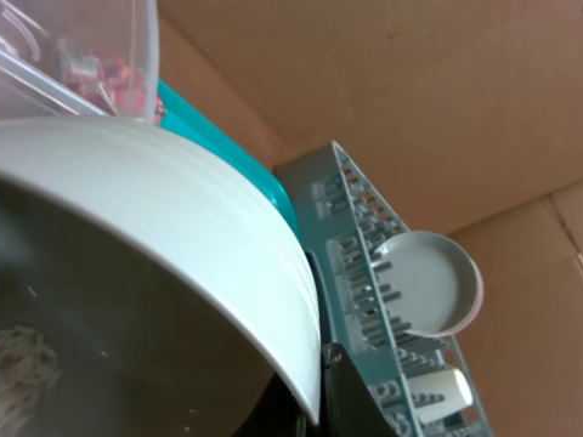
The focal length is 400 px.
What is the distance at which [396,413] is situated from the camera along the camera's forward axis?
408 mm

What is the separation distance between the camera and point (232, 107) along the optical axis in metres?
0.59

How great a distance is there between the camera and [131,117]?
226 mm

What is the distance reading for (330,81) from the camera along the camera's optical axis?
0.65 meters

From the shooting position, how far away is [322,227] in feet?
1.79

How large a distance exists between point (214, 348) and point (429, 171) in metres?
0.87

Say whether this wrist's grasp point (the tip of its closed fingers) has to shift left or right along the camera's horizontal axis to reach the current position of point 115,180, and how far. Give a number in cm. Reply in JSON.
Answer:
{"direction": "left", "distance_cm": 3.4}

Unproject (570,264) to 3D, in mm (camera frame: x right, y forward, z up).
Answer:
(755, 1015, -123)

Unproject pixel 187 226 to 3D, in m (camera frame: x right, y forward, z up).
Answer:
(-0.017, 0.068, -0.001)

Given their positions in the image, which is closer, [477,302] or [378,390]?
[378,390]

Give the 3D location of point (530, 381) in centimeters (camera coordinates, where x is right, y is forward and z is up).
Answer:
(61.3, 96.7, -42.0)

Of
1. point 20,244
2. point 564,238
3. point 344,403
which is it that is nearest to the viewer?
point 344,403

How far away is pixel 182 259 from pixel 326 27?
22.99 inches

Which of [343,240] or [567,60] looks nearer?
[343,240]

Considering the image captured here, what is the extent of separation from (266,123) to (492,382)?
897 mm

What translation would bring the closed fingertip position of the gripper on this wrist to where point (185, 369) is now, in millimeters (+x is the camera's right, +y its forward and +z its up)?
(-39, 31, -14)

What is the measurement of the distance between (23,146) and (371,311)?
1.461 feet

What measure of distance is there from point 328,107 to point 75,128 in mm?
652

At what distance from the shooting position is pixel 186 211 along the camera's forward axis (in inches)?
2.78

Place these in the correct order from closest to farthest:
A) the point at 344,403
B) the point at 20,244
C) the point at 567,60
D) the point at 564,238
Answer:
the point at 344,403
the point at 20,244
the point at 567,60
the point at 564,238

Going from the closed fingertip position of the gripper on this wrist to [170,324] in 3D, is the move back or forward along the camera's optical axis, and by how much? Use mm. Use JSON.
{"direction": "forward", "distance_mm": 26}

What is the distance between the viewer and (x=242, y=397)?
0.12m

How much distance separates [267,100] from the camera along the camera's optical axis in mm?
665

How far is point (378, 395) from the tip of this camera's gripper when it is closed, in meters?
0.38

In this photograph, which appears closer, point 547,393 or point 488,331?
point 547,393

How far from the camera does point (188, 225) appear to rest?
0.224 ft

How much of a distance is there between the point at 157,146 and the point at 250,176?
44.6 cm
